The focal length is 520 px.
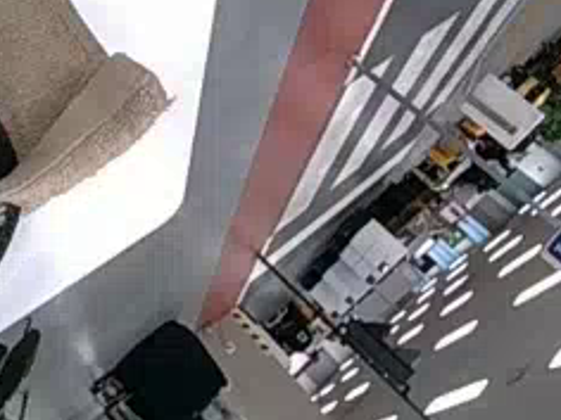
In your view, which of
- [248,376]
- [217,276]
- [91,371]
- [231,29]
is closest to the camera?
[231,29]

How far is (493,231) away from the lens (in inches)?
432.69

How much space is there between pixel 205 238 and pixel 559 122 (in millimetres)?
7595

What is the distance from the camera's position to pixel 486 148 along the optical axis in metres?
8.438

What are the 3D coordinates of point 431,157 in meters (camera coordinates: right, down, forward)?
(2.367, -0.851, 8.766)

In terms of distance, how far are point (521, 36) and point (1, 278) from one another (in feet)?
25.521

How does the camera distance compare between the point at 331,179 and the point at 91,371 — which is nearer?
the point at 91,371

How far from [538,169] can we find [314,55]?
9.681 meters

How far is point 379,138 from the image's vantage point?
5.698 meters

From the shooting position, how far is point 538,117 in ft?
22.406

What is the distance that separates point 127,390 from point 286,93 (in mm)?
3083

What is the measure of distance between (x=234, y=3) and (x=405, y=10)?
5.898 feet

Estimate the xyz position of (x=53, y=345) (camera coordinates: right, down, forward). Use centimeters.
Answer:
(-145.8, 87.8, 314.6)

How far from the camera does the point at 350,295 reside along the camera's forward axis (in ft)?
29.479

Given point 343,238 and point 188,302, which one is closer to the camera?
point 188,302

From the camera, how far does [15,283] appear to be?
0.574 m

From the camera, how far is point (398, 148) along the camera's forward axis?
22.563 ft

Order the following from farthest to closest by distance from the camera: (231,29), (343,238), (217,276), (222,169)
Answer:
(343,238)
(217,276)
(222,169)
(231,29)

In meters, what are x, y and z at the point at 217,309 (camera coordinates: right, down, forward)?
(-0.757, 1.172, 6.060)

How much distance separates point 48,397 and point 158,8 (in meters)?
4.206

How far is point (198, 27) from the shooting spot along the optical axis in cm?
48.7

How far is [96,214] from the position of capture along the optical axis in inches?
23.70
